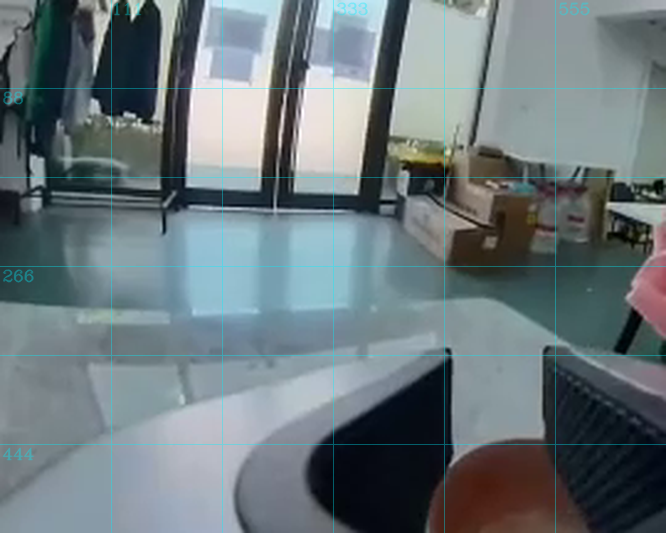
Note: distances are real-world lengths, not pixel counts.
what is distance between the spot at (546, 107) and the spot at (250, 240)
Looks like 9.2 feet.

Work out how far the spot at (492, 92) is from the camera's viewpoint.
It's 9.3 feet away.

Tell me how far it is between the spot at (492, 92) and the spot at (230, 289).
Around 8.5 feet.

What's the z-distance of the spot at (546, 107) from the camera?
9.4 feet.

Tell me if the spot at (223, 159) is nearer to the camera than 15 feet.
Yes

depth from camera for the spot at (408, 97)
The spot at (408, 97) sits about 9.5 feet away.

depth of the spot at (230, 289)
6.6 feet, roughly.

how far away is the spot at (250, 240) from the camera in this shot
Estimated at 8.4 feet.

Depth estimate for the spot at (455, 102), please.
Roughly 9.8 feet.

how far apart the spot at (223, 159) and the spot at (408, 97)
My estimate is 5.1 feet.

